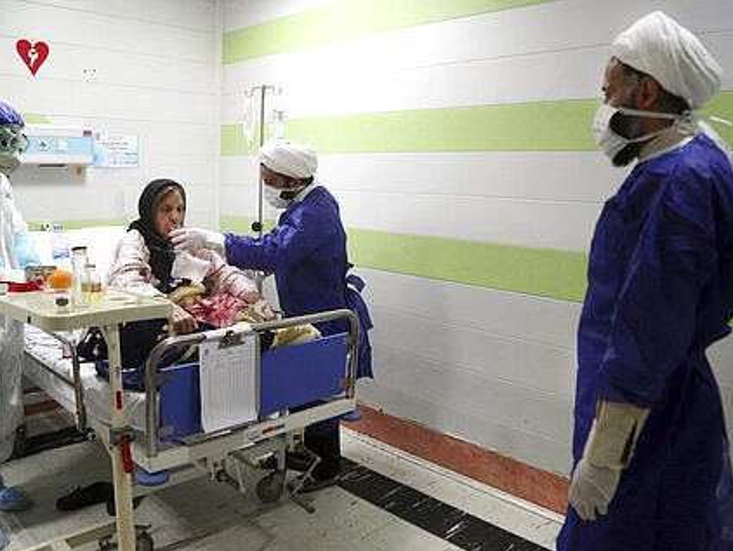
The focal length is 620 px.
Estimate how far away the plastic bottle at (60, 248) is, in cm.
344.3
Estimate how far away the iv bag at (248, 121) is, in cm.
418.4
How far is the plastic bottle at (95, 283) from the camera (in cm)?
201.4
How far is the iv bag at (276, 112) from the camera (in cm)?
402.7
